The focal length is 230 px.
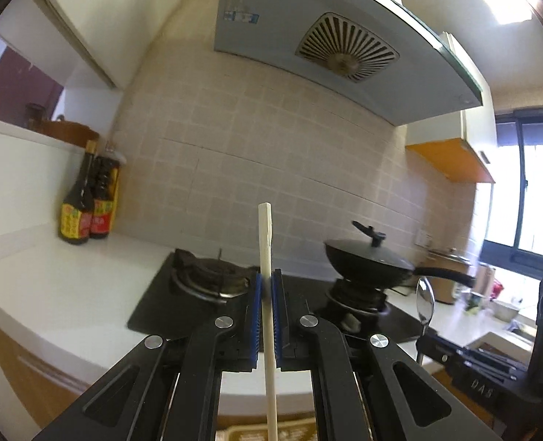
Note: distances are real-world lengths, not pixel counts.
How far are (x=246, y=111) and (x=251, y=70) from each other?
18.1 cm

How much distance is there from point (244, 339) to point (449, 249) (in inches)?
48.30

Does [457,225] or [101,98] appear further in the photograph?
[457,225]

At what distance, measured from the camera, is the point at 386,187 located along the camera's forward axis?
0.937 meters

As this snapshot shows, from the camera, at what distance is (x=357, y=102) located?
2.752 feet

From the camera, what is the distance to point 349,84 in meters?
0.759

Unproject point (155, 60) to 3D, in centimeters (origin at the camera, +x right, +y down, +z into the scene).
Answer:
(-44.0, -61.6, 61.9)

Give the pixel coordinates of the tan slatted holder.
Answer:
(249, 438)

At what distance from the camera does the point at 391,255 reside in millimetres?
578

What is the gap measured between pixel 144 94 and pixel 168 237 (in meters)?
0.539

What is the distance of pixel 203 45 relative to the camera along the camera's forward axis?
2.160 feet

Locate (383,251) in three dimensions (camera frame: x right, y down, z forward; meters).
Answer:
(0.331, 0.090, 0.607)

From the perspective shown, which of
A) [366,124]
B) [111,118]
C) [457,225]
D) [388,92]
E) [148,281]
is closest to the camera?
[148,281]

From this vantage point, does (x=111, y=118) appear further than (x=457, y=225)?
No

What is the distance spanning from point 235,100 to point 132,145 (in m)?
0.405

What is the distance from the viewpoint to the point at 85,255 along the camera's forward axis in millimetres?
401

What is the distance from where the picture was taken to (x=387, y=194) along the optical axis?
0.943m

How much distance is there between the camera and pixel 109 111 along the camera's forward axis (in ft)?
1.892
